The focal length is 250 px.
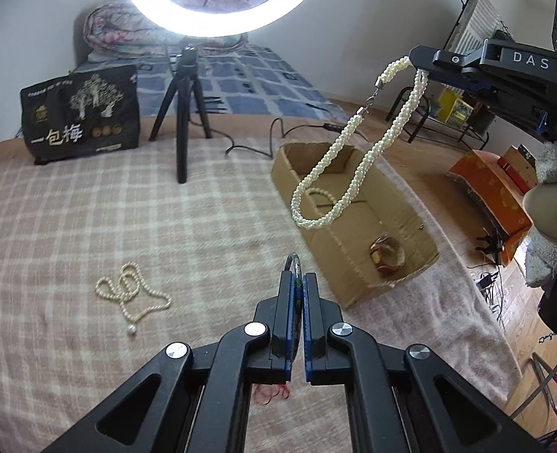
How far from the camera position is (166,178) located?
1.165 ft

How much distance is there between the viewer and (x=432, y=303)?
12.91 inches

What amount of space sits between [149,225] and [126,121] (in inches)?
7.72

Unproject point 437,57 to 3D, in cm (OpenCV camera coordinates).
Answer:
(9.8, -10.5, 10.6)

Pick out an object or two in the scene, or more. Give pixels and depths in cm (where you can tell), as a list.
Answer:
- checked blanket (91, 211): 27.8 cm
- thin green bangle (294, 262)
- thin cream pearl strand (130, 294)
- open brown cardboard box (414, 219): 35.9 cm

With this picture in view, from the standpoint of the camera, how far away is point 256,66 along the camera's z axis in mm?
910

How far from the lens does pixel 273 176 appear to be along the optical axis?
403 millimetres

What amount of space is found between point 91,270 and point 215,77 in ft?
2.393

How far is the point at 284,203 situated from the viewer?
38.6 cm

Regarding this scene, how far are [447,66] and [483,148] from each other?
326.6cm

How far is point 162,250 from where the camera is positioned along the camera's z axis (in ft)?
0.916

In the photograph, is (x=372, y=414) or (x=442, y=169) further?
(x=442, y=169)

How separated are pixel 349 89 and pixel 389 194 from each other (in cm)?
173.8

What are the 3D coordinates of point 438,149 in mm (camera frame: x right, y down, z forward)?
(1421, -683, 1839)

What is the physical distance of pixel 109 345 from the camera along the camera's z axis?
19.2 cm

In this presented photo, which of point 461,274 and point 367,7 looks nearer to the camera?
point 461,274

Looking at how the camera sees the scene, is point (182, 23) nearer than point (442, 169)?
Yes

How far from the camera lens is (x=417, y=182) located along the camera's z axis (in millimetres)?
1269
